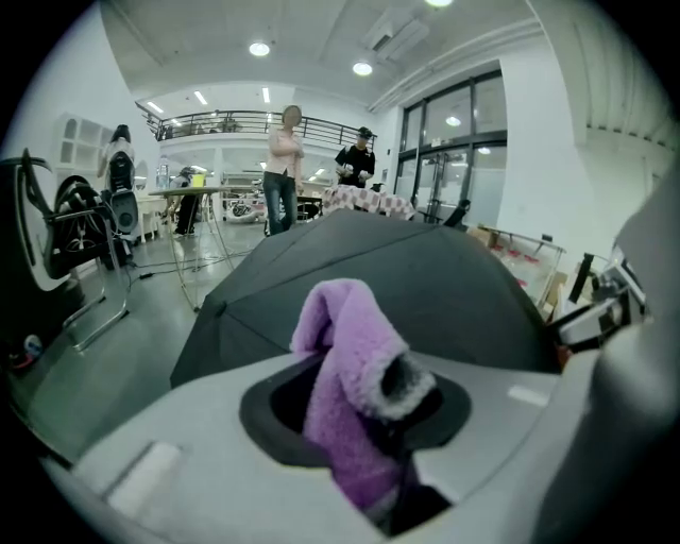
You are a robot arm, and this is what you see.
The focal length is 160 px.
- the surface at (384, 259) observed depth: 0.208 m.
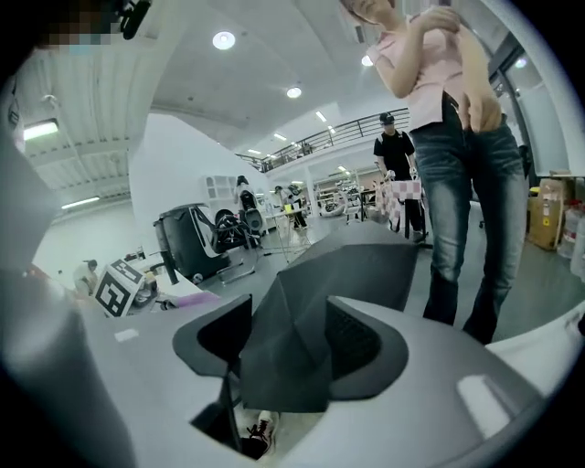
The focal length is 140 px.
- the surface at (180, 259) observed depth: 1.588 m.
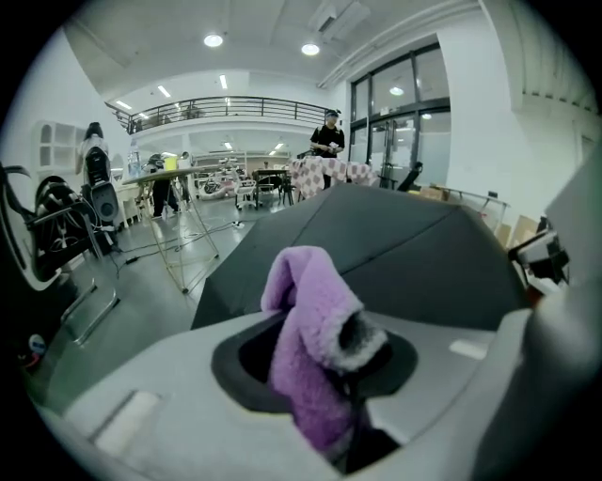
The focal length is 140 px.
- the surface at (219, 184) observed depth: 4.146 m.
